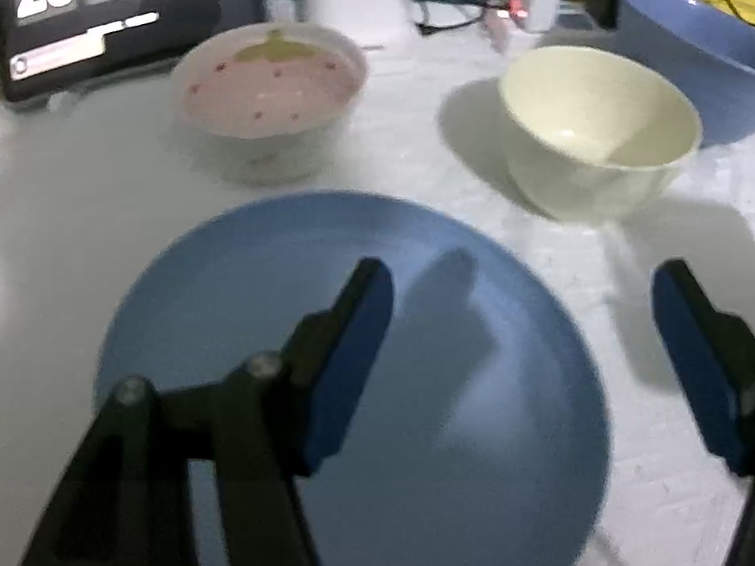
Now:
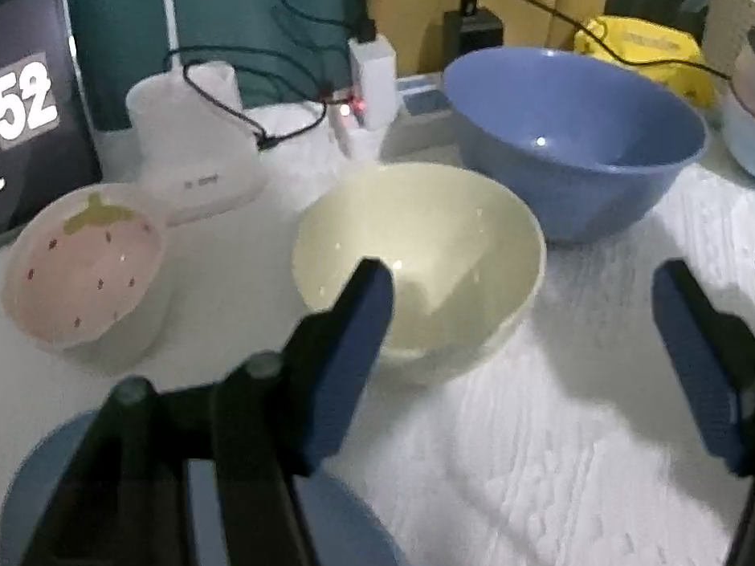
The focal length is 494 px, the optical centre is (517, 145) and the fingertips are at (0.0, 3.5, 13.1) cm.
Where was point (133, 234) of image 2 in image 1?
[310, 71]
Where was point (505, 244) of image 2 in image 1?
[657, 126]
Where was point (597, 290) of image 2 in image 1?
[711, 188]
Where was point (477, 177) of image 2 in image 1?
[643, 68]
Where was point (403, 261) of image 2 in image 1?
[561, 131]
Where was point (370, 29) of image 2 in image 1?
out of view
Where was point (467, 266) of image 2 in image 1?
[617, 140]
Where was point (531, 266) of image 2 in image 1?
[682, 143]
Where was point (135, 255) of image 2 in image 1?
[307, 91]
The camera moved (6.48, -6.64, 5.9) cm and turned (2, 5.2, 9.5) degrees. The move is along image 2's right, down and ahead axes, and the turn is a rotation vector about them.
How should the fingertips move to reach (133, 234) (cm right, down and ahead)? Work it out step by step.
Same point in image 1: (310, 71)
Lens distortion: too large to triangulate
Depth by eye ≈ 23.0 cm
Right of the camera ≈ -23.4 cm
Down from the camera ≈ 5.4 cm
Offset = (right, down, depth) - fingertips = (-23.4, 5.4, 23.0) - (0.0, 3.5, 13.1) = (-23.4, 1.9, 9.9) cm
Between the fingers? no
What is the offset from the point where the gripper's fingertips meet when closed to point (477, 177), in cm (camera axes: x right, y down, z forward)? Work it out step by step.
Same point in image 1: (643, 68)
Lens distortion: small
Corrected for the turn = (643, 68) rotated by (-2, -5.2, -9.5) degrees = (583, 71)
Shift in x = 583 - 477 = 106 px
Pixels from centre = 583 - 517 = 66 px
Depth = (focal length * move right - pixels from centre * move ahead) / shift = (494 * 6.48 - 66 * 5.9) / 106 = (3201.12 - 389.4) / 106 = 2811.72 / 106 = 26.5 cm
Right of the camera = (x - centre x) * depth / focal length = (477 - 517) * 26.5 / 494 = -2.1 cm
Down from the camera = (y - centre y) * depth / focal length = (177 - 145) * 26.5 / 494 = 1.7 cm
Offset = (right, down, depth) - fingertips = (-2.1, 1.7, 26.5) - (0.0, 3.5, 13.1) = (-2.1, -1.8, 13.4) cm
Between the fingers? no
